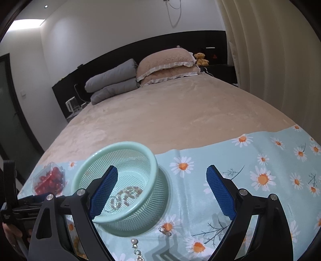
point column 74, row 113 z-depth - 5.0 ft
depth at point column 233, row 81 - 4.3 ft
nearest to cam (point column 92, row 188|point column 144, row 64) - Point column 92, row 188
